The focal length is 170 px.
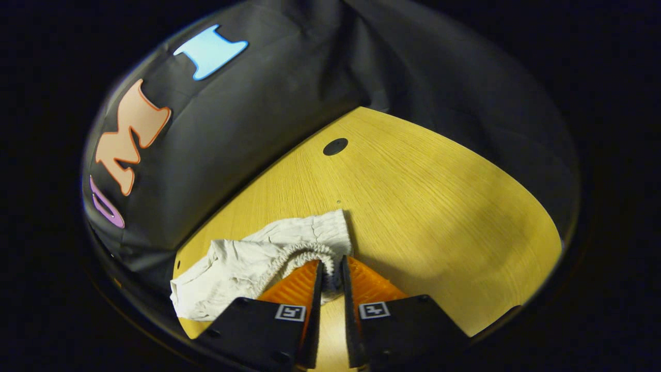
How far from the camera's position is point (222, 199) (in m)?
0.449

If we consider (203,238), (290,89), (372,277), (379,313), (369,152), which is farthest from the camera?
(203,238)

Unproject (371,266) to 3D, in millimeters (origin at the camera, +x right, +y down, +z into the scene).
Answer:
(39, 82, 140)

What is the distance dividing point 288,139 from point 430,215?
0.379m

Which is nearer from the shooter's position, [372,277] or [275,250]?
[372,277]

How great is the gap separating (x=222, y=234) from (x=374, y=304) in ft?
1.327

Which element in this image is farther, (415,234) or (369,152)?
(369,152)

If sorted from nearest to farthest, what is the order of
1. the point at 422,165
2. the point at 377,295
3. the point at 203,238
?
the point at 377,295 < the point at 422,165 < the point at 203,238

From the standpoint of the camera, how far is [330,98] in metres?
0.361

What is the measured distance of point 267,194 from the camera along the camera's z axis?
329 millimetres

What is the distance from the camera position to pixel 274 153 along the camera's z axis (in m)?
0.415

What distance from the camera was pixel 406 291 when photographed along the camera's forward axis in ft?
0.349

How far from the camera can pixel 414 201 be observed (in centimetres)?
15.9

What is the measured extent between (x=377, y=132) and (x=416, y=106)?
28.8cm

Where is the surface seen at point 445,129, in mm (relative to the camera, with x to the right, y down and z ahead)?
(369, -222, 404)

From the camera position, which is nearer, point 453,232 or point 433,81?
point 453,232

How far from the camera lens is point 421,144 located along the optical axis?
20.4 cm

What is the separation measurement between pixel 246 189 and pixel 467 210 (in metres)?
0.465

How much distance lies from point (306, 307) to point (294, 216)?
18.1 centimetres

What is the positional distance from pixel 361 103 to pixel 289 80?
20.3cm

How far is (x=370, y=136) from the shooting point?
278 mm

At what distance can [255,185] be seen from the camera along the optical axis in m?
0.393

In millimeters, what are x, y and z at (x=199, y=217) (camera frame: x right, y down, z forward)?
(-484, 113, 464)
